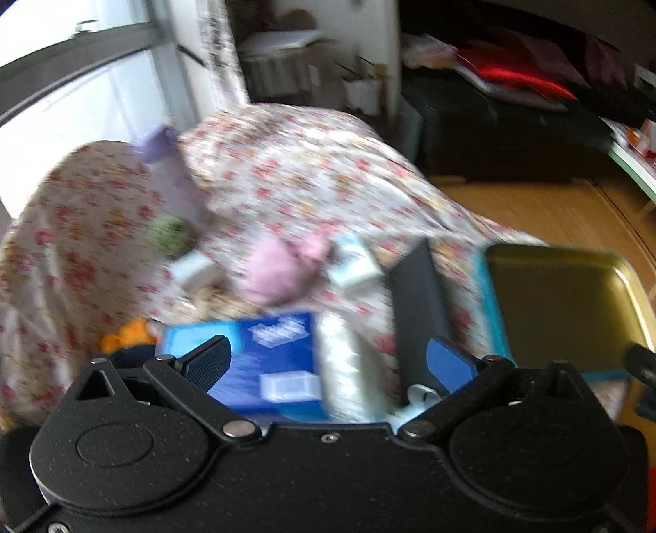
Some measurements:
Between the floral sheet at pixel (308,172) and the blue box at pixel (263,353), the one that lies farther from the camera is the floral sheet.
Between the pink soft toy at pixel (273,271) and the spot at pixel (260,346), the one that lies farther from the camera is the pink soft toy at pixel (273,271).
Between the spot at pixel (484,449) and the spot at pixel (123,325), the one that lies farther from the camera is the spot at pixel (123,325).
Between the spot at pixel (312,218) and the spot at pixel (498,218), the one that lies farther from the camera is the spot at pixel (498,218).
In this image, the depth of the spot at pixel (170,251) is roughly 0.41 metres.
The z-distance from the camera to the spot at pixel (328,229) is 0.40 metres.
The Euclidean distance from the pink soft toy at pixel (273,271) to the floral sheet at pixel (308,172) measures 0.26 metres.
